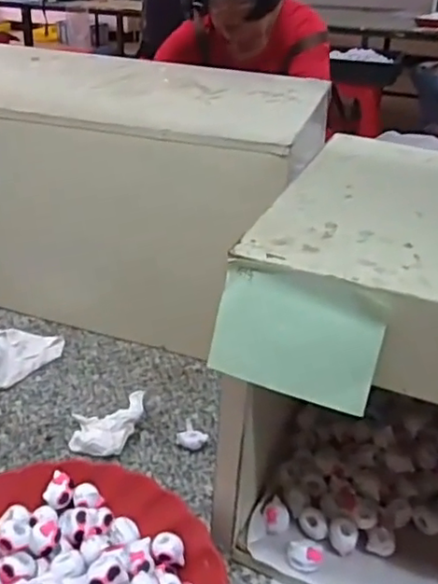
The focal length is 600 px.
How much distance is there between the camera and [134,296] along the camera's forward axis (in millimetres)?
798

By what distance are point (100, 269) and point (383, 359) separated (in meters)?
0.507

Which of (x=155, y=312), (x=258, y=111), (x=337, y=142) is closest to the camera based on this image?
(x=337, y=142)

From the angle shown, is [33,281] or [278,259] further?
[33,281]

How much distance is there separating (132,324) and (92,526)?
33.0 cm

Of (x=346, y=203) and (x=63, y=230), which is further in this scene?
(x=63, y=230)

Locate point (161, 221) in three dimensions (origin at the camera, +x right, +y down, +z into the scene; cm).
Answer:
(-7.5, -9.2, 76.9)

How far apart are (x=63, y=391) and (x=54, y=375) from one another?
0.100 ft

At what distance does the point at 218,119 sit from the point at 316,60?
2.348ft

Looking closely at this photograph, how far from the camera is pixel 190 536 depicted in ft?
1.629

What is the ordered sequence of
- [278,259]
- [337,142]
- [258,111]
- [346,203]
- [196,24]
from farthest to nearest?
[196,24], [258,111], [337,142], [346,203], [278,259]

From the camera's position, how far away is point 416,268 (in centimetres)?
37.2

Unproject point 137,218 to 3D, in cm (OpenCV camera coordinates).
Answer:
(-10.6, -9.6, 77.5)

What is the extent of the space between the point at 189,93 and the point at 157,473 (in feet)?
1.442

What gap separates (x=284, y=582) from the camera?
0.507 metres

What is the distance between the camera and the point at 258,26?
126.9cm

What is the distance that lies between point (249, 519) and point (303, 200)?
10.53 inches

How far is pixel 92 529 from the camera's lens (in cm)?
50.7

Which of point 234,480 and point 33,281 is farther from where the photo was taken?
point 33,281

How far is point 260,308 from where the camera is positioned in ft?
1.246

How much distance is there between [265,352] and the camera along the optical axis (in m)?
0.383

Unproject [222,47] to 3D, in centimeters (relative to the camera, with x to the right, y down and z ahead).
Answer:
(1.0, -56.0, 133.2)

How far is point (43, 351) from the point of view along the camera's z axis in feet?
2.424
